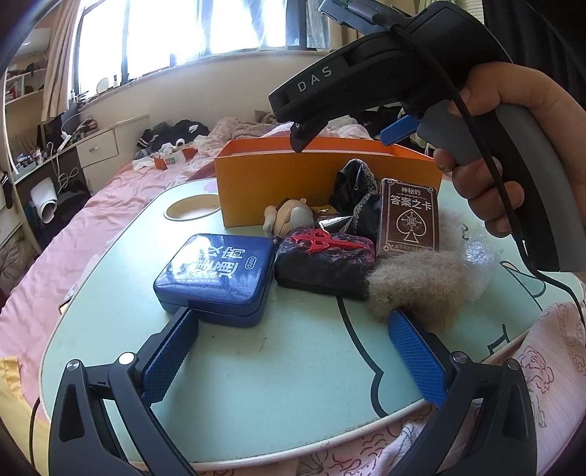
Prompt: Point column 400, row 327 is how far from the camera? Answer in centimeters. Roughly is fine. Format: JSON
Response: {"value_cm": 9}

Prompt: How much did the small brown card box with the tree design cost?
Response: Can't tell from the photo

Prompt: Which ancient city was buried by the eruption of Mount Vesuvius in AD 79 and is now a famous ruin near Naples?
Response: Pompeii

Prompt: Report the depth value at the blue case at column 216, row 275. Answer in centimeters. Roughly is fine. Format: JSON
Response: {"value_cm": 11}

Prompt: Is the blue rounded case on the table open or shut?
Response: Shut

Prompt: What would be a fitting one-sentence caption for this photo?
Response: A robotic gripper hovers over a pale green table of assorted small items while a hand holds a second device nearby.

